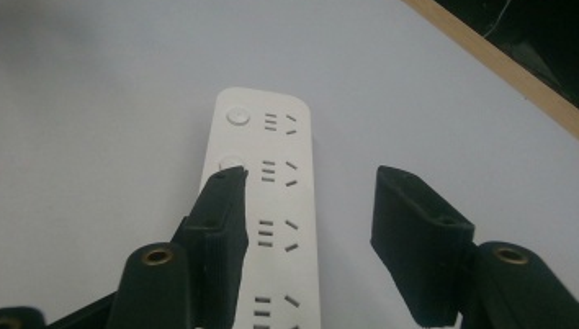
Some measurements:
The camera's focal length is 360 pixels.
Please tell me the depth of the white power strip at 277,221 as seen from the camera. Report lengths in millimeters.
The white power strip at 277,221 sits 196 mm from the camera.
In the actual world, the white power strip at 277,221 is how far from pixel 89,95 in millimeters?
Straight-line distance, the white power strip at 277,221 to pixel 89,95: 180 mm.
Report the depth value at pixel 89,95. Report lengths in millimeters.
Relative to the camera, pixel 89,95 sits at a depth of 261 mm.
Range to pixel 174,64 in millimeters?
Pixel 174,64 is at a depth of 306 mm.
Check which of pixel 282,192 and pixel 174,149 is farther from the camera.
Checking pixel 282,192 against pixel 174,149, the farther from the camera turns out to be pixel 174,149.
